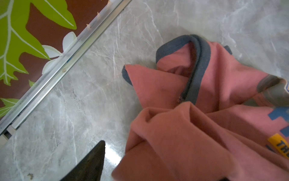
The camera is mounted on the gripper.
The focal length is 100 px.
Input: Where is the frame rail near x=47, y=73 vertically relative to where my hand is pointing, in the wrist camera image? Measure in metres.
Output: up: 0.018
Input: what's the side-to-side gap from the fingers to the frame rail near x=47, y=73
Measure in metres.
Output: left: 0.208
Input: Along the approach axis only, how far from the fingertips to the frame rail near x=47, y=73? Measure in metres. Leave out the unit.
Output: 0.152
